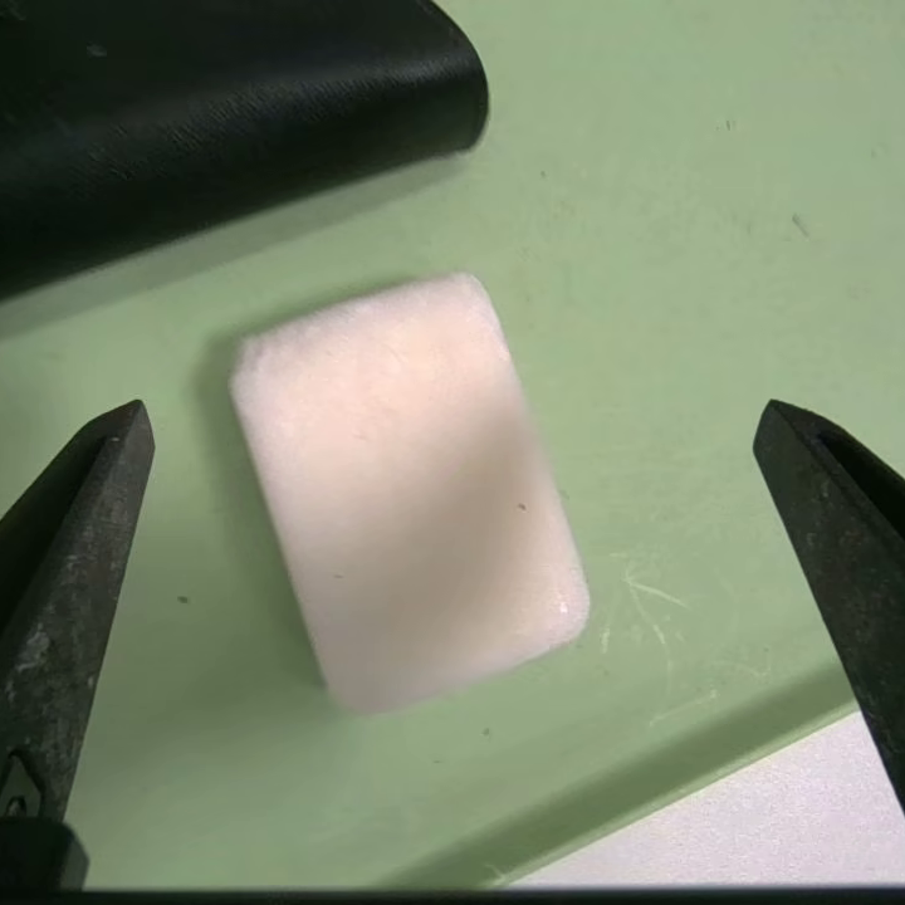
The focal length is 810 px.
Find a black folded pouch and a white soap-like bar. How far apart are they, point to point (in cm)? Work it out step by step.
Black folded pouch: at (23, 164), depth ≈ 16.1 cm
White soap-like bar: at (407, 492), depth ≈ 16.9 cm
Gap in the image plane ≈ 10.1 cm
Depth gap = 16.9 - 16.1 = 0.8 cm
Straight-line distance = sqrt(gap in the image plane^2 + depth gap^2) = sqrt(10.1^2 + 0.8^2) = 10.1 cm
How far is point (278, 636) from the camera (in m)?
0.19
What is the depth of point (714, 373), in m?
0.21
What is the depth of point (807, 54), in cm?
21.6
